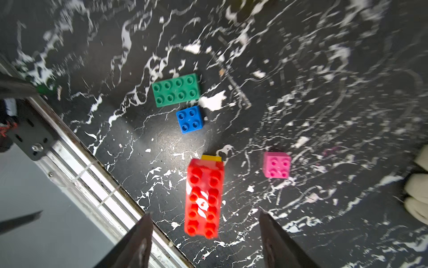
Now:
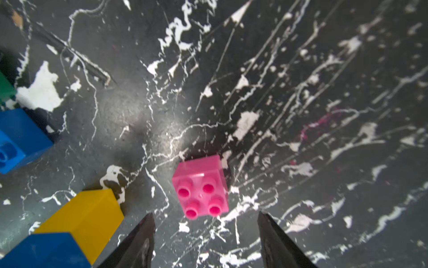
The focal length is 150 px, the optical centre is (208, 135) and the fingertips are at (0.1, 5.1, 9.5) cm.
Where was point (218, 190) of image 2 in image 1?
[287, 165]
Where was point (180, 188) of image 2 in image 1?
[272, 161]
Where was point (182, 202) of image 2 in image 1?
[270, 168]
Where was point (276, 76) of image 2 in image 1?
[319, 125]
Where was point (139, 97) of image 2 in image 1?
[259, 117]
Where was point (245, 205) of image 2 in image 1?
[288, 182]
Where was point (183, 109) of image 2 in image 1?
[276, 127]
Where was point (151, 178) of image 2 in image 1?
[246, 156]
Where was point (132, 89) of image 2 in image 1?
[257, 113]
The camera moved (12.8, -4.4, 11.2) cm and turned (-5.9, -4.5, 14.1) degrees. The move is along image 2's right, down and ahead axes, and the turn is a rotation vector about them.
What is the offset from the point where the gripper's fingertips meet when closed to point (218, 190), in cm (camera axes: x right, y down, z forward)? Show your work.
Match in image 1: (287, 165)
Lens distortion: small
With the camera's turn undone = (287, 165) rotated by (5.9, 4.5, -14.1) degrees = (305, 128)
Parallax in x = 305 - 218 = 87 px
Pixels from centre = 305 - 208 = 97 px
Depth = (focal length * move right - pixels from centre * move ahead) / parallax = (150 * 12.8 - 97 * 11.2) / 87 = (1920 - 1086.4) / 87 = 833.6 / 87 = 9.6 cm
Right of the camera ≈ 0.7 cm
Down from the camera ≈ 3.2 cm
From the fingertips = (right, down, depth) - fingertips = (0.7, 3.2, 9.6) - (0.1, 5.1, 9.5) = (0.6, -1.9, 0.1) cm
Is that point where the fingertips would close? maybe
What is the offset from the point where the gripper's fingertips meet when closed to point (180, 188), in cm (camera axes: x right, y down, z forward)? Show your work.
Match in image 1: (272, 161)
Lens distortion: small
With the camera's turn undone = (272, 161) rotated by (5.9, 4.5, -14.1) degrees = (289, 128)
Parallax in x = 289 - 180 = 109 px
Pixels from centre = 289 - 208 = 81 px
Depth = (focal length * move right - pixels from centre * move ahead) / parallax = (150 * 12.8 - 81 * 11.2) / 109 = (1920 - 907.2) / 109 = 1012.8 / 109 = 9.3 cm
Right of the camera ≈ -1.7 cm
Down from the camera ≈ 3.0 cm
From the fingertips = (right, down, depth) - fingertips = (-1.7, 3.0, 9.3) - (0.1, 5.1, 9.5) = (-1.8, -2.1, -0.2) cm
Is that point where the fingertips would close? no
